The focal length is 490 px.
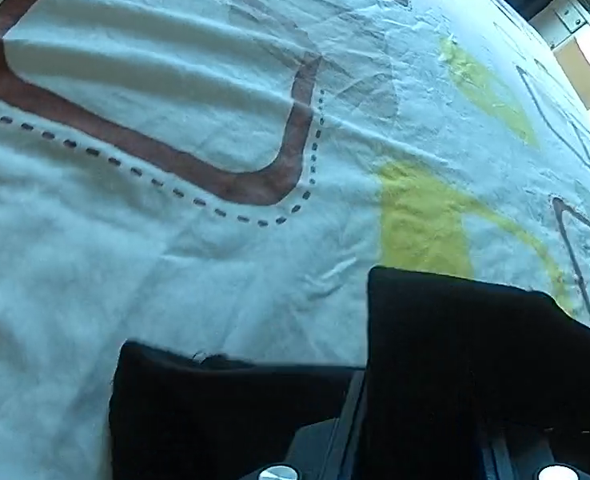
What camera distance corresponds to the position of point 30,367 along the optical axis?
0.479 ft

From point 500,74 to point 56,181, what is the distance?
2.553ft

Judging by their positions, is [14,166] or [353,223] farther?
[353,223]

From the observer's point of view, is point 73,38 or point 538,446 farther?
point 73,38

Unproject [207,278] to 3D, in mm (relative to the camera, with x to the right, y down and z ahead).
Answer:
(-39, 16, 212)

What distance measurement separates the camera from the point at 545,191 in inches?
22.16

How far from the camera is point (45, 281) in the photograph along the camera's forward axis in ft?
0.548

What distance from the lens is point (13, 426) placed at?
0.131 metres

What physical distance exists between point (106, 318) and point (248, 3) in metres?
0.294

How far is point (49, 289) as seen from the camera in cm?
16.6

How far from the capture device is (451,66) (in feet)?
1.987

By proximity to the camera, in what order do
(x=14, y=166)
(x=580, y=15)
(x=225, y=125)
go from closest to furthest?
(x=14, y=166) < (x=225, y=125) < (x=580, y=15)

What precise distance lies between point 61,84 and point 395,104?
29.4 centimetres

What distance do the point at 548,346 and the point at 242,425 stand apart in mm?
100

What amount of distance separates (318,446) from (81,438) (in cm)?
9.6

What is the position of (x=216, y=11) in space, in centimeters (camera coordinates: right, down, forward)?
(-6.6, -16.5, 33.4)

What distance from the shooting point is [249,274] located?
0.227 metres

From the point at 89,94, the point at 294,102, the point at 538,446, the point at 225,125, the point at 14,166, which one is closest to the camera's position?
the point at 538,446

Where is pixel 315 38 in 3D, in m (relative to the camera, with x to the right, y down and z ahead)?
(0.011, -0.175, 0.405)

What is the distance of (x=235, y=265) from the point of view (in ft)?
0.739

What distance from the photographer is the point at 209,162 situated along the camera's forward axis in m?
0.251

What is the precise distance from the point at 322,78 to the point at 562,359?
0.314 metres
